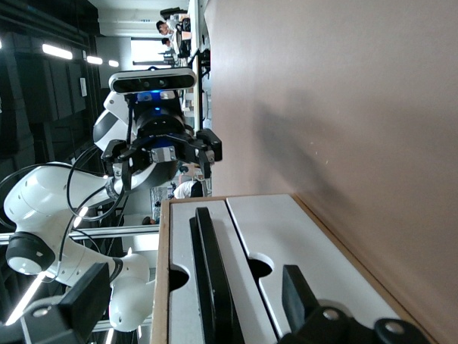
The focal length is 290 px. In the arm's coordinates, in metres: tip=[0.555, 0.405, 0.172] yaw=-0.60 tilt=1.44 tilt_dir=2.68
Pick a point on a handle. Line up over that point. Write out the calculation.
Handle: at (212, 283)
Spot straight below the gripper: (452, 244)
Offset right in the image ≈ -0.038 m
Offset up in the image ≈ -0.040 m
Image right, in the arm's axes = (cos(yaw), sin(yaw)) = (cos(-0.60), sin(-0.60)) = (0.825, -0.565)
Image up, in the arm's axes = (-sin(yaw), cos(yaw)) = (0.565, 0.825)
Move = offset right * image right + offset up * image up = -0.038 * (0.825, -0.565) + (-0.040) * (0.565, 0.825) = (-0.054, -0.012) m
Goal = tip + move = (0.555, 0.405) + (-0.054, -0.012) = (0.501, 0.393) m
Distance to move = sqrt((-0.054)^2 + (-0.012)^2) = 0.055 m
Lined up before moving (within 0.02 m)? 0.055 >= 0.02, so no
